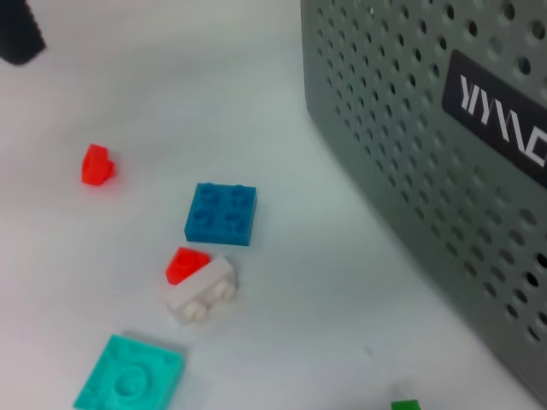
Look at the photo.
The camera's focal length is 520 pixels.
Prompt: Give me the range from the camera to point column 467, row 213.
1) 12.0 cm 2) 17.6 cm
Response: 2

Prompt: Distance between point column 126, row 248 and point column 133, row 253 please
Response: 0.5 cm

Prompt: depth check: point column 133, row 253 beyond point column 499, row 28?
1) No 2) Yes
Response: 2

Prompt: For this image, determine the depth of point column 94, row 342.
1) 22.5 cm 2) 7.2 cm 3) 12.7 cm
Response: 1

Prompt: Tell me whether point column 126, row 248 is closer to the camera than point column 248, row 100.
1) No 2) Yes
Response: 2

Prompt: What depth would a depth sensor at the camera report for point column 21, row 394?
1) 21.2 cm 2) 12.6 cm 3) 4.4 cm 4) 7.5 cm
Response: 1

